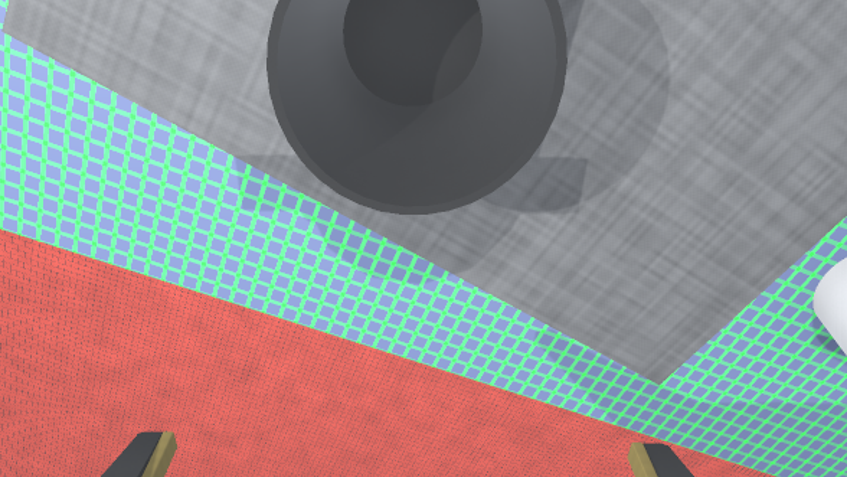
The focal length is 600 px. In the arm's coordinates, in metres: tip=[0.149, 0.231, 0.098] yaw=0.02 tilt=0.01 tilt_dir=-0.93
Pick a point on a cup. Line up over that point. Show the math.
Cup: pixel (417, 71)
Spot straight below the gripper: (402, 169)
Error right in the picture ≈ 0.006 m
Error up in the picture ≈ 0.043 m
Picture right, in the arm's axes = (cos(yaw), sin(yaw)) = (cos(0.02), sin(0.02)) = (1.000, 0.020)
Picture up, in the arm's axes = (-sin(yaw), cos(yaw)) = (-0.020, 1.000)
Move = error right × picture right + error up × picture up = 0.006 × (1.000, 0.020) + 0.043 × (-0.020, 1.000) = (0.005, 0.043) m
Target = tip + move = (0.149, 0.231) + (0.005, 0.043) = (0.154, 0.274) m
Length of the move = √(0.005² + 0.043²) = 0.043 m
Lined up before the move (within 0.02 m)? 0.043 ≥ 0.02, so no
